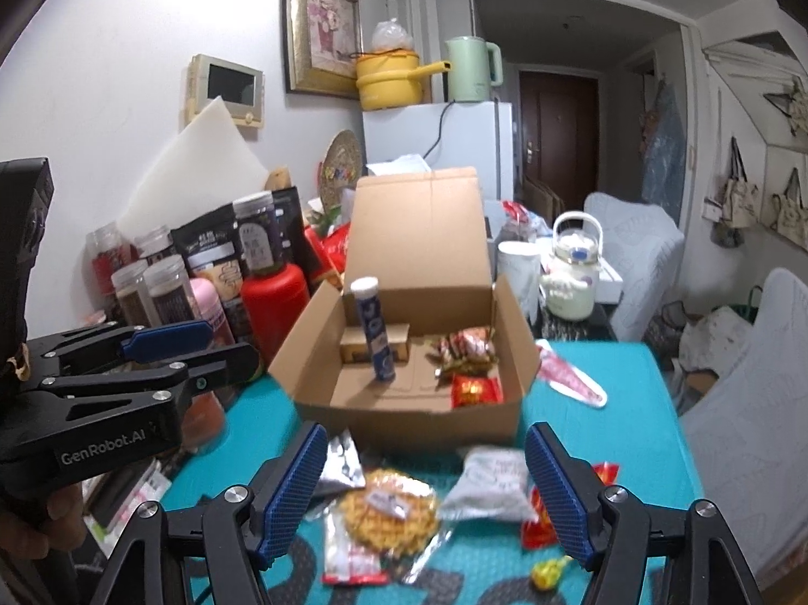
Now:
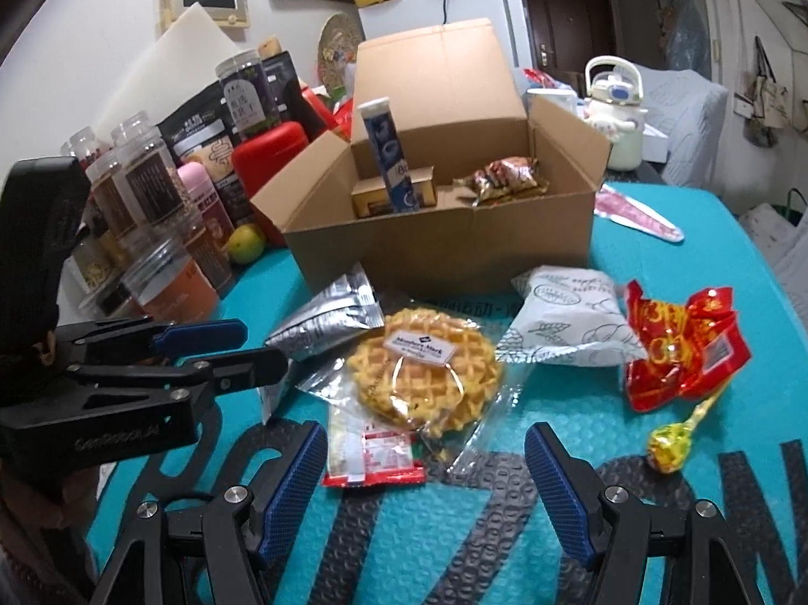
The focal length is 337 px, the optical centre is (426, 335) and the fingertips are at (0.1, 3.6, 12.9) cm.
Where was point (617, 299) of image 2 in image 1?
[523, 479]
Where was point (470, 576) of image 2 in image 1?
out of view
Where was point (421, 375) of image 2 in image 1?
[388, 521]
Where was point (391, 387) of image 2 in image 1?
[368, 526]
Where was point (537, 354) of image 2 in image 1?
[462, 514]
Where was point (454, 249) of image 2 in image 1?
[416, 428]
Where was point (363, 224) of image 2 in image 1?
[352, 410]
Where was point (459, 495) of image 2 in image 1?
[408, 592]
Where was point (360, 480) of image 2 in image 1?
[346, 579]
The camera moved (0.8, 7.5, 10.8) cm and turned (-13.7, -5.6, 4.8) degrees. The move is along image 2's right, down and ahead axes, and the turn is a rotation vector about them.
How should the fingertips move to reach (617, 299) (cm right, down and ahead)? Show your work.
Same point in image 1: (523, 479)
Lens distortion: too large to triangulate
Estimated depth ≈ 19.9 cm
Right of the camera ≈ 12.9 cm
Down from the camera ≈ -2.4 cm
From the fingertips = (right, down, depth) − fingertips = (12.9, -2.4, 19.9) − (0.1, 3.6, 12.9) = (12.8, -6.0, 7.0) cm
Would closing now pinch that exact spot? no
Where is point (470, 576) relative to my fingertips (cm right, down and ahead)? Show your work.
Same point in image 1: out of view, so can't triangulate
Estimated depth ≈ 13.1 cm
Right of the camera ≈ 2.1 cm
Down from the camera ≈ 11.7 cm
From the fingertips = (right, down, depth) − fingertips = (2.1, 11.7, 13.1) − (0.1, 3.6, 12.9) = (2.0, 8.1, 0.2) cm
Would closing now pinch that exact spot? no
